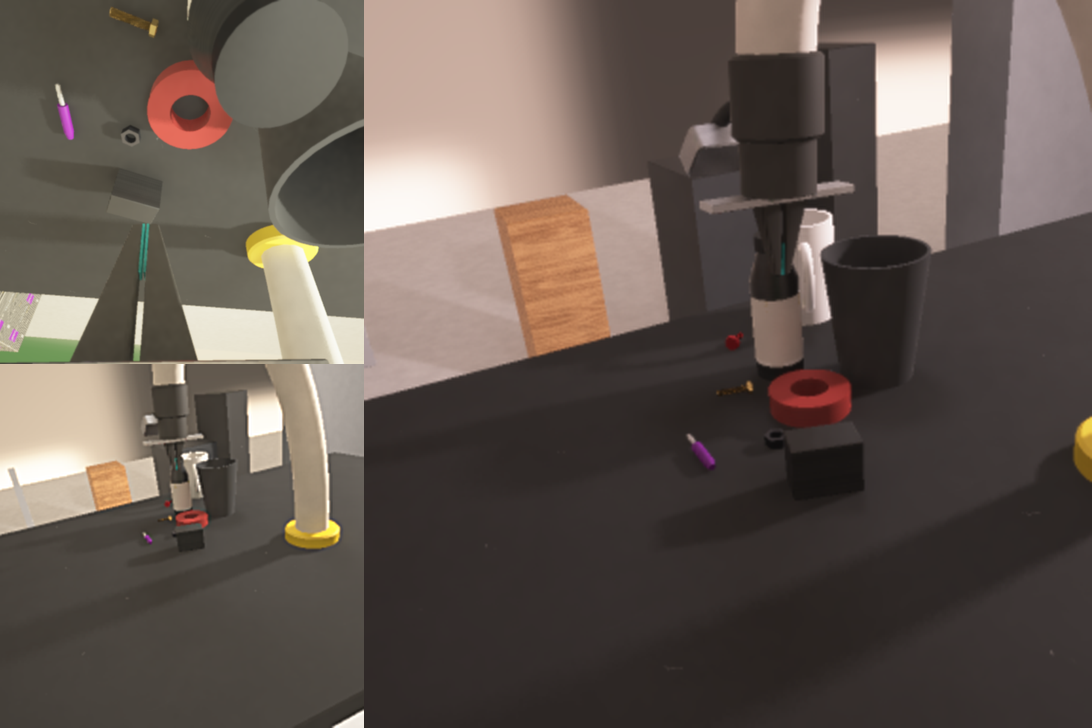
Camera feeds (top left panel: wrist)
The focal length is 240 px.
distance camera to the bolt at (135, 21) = 15.9 cm
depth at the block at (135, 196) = 24.1 cm
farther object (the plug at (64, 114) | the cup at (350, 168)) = The plug
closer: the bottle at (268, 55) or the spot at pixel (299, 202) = The bottle at (268, 55)
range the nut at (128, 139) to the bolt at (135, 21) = 9.7 cm
